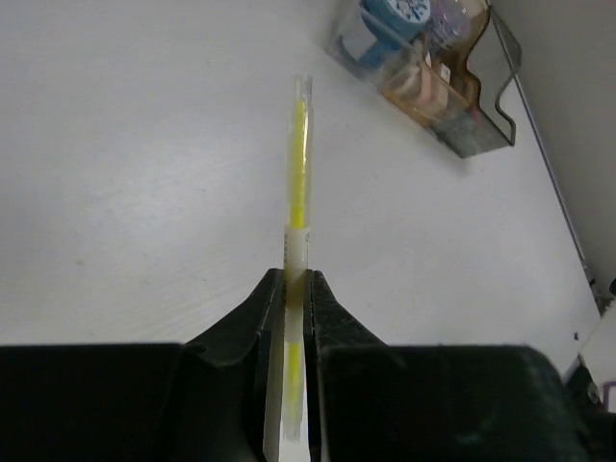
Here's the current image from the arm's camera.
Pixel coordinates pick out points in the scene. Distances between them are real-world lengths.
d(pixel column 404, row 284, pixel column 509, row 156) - 29.8 cm
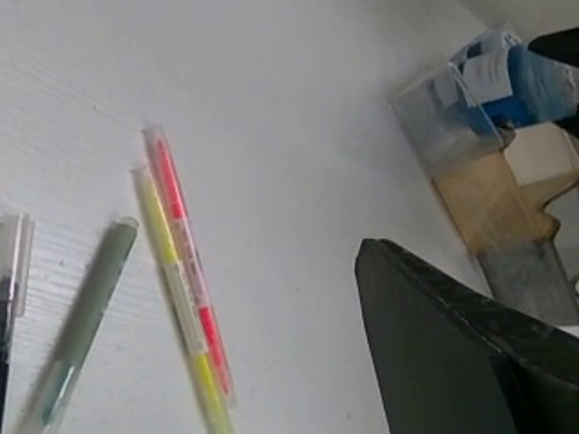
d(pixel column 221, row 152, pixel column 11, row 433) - 20.1 cm
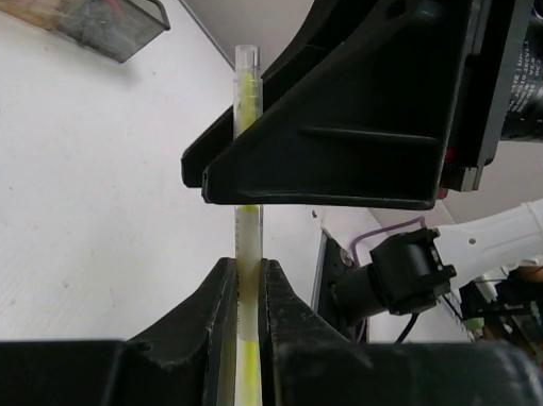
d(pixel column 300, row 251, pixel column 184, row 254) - 20.7 cm
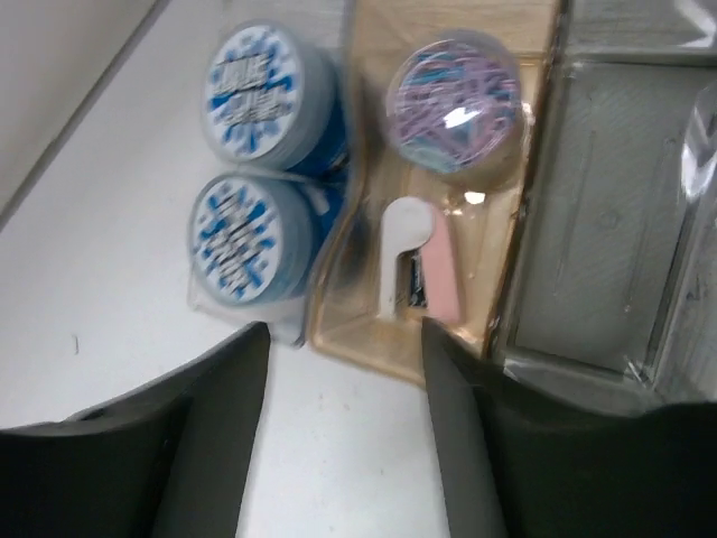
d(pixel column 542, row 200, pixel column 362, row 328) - 11.1 cm
